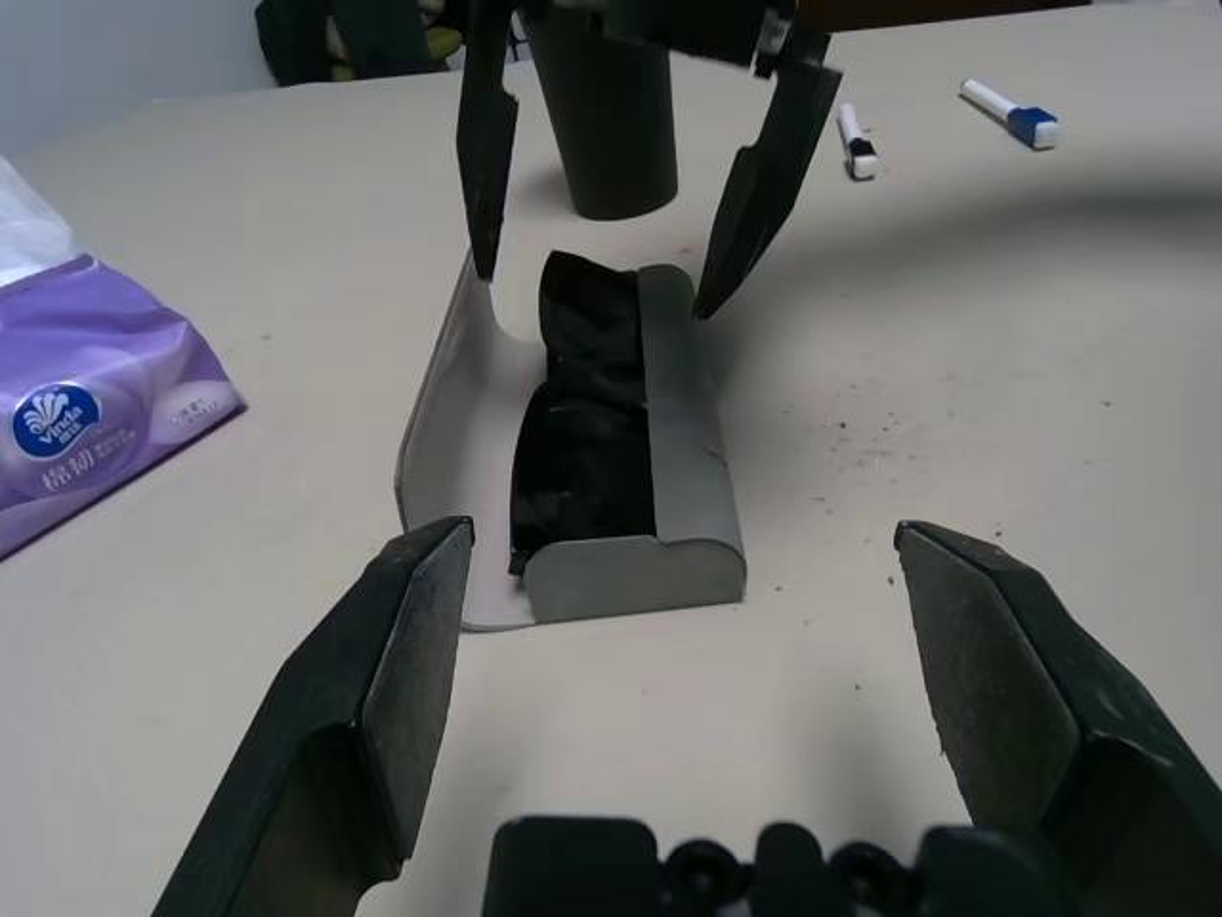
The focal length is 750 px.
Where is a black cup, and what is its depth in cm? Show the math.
Location: (606, 117)
Endpoints: (552, 123), (670, 90)
Span in the image = sqrt((670 - 552)**2 + (123 - 90)**2) = 123 px
True span ~ 6.1 cm
Depth = focal length * true span / span in the image = 750 * 6.1 / 123 = 37.2 cm
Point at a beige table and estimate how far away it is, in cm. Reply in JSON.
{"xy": [993, 365], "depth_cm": 25.0}
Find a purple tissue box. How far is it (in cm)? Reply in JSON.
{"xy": [84, 413], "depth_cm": 26.3}
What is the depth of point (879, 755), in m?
0.158
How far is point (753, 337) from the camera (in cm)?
29.0
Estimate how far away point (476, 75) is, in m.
0.202
